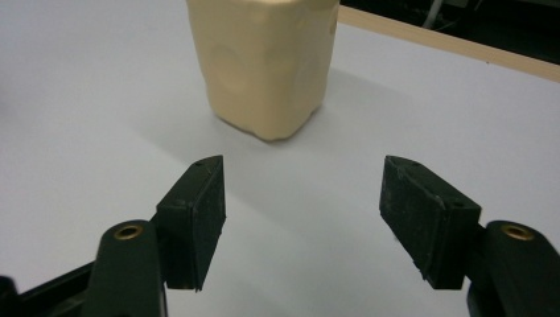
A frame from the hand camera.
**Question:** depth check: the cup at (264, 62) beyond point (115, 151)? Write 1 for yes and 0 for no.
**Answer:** 0

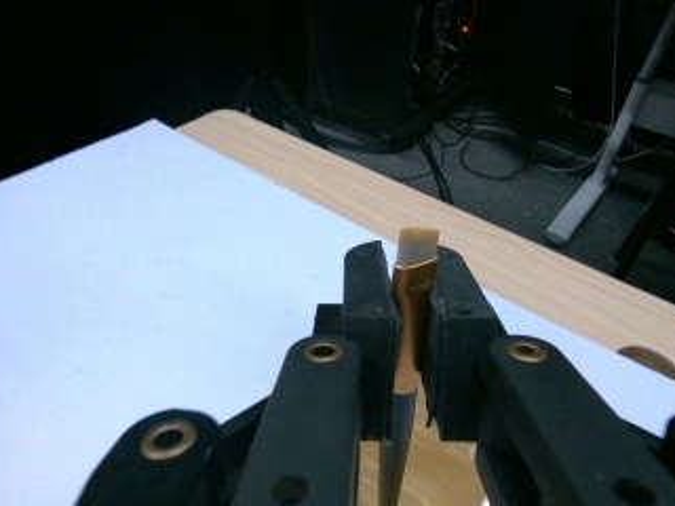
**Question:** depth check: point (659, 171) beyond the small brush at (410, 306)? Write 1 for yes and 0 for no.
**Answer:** 1

